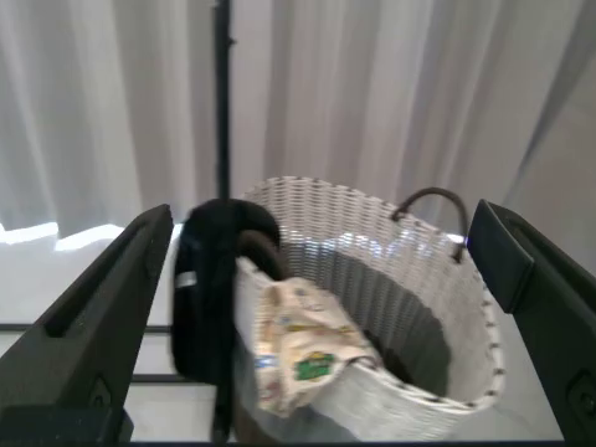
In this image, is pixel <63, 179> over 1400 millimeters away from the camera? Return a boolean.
false
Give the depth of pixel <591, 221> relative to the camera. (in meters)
1.046
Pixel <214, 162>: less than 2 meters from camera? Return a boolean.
true
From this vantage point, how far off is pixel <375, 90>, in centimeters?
101.9
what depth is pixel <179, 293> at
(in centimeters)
53.2
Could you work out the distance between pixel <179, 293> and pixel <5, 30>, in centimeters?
82.4
